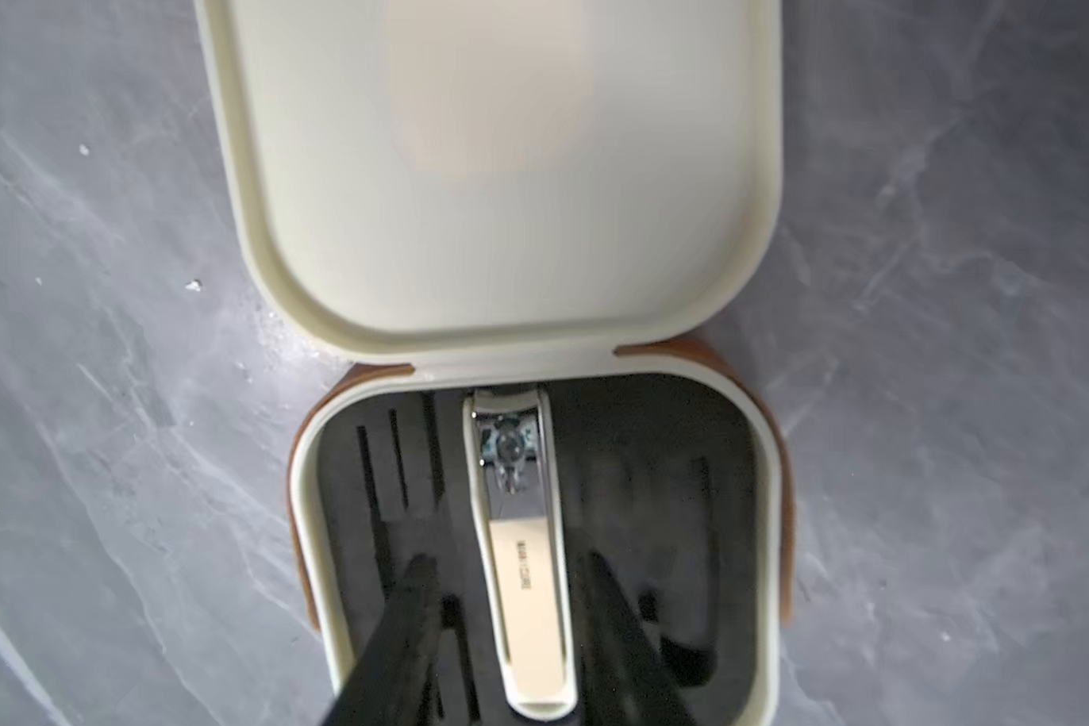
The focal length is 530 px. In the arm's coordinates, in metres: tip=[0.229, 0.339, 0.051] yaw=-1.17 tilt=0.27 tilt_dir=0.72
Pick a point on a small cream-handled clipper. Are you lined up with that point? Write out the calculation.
Small cream-handled clipper: at (511, 455)
Where the gripper would land: (491, 500)
Gap right in the picture ~ 0.004 m
Gap up in the picture ~ 0.010 m
Picture right, in the arm's axes = (cos(yaw), sin(yaw)) = (cos(-1.17), sin(-1.17)) = (0.390, -0.921)
Picture up, in the arm's axes = (-sin(yaw), cos(yaw)) = (0.921, 0.390)
Move = gap right * picture right + gap up * picture up = 0.004 * (0.390, -0.921) + 0.010 * (0.921, 0.390) = (0.011, 0.000) m
Target = tip + move = (0.229, 0.339) + (0.011, 0.000) = (0.240, 0.339) m
Distance to move = sqrt(0.011**2 + 0.000**2) = 0.011 m
Lined up (within 0.02 m)? 0.011 < 0.02, so yes
